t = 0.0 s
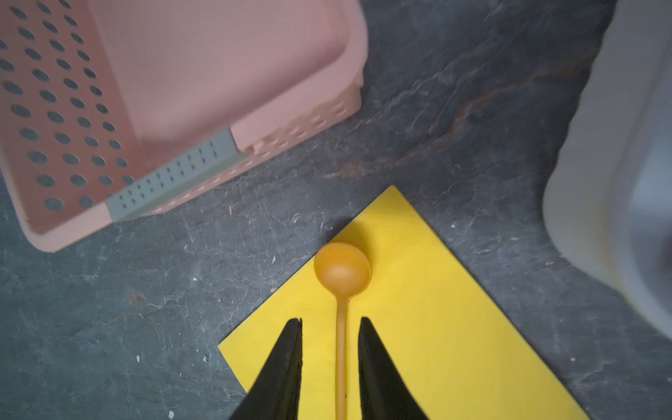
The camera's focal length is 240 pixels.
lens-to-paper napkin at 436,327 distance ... 16 cm
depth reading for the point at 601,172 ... 10 cm
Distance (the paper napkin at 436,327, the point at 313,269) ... 10 cm
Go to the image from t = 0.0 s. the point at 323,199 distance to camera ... 18 cm
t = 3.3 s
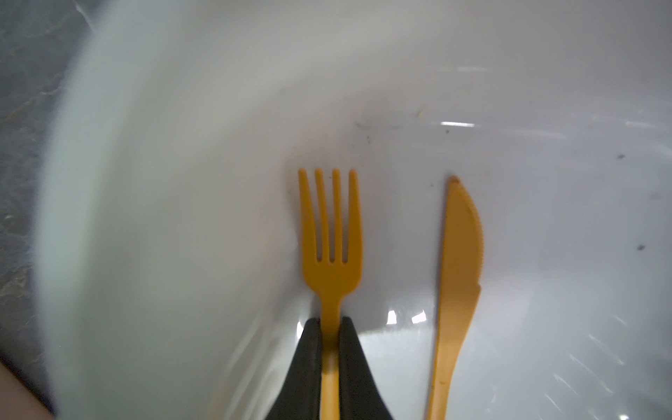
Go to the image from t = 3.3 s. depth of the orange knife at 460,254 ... 8 cm
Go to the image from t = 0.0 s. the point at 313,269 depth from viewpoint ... 18 cm
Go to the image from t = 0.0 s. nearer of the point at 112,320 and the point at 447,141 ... The point at 447,141
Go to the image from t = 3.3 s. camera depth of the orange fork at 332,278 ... 9 cm
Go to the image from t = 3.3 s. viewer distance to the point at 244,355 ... 11 cm
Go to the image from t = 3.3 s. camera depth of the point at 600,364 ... 9 cm
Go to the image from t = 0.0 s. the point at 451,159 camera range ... 16 cm
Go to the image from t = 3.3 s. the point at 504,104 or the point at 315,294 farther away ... The point at 315,294
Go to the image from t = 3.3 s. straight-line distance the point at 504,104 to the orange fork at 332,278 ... 8 cm
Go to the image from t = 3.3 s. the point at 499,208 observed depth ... 8 cm
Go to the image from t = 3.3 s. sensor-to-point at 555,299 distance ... 9 cm
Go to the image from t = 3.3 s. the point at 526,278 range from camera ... 8 cm
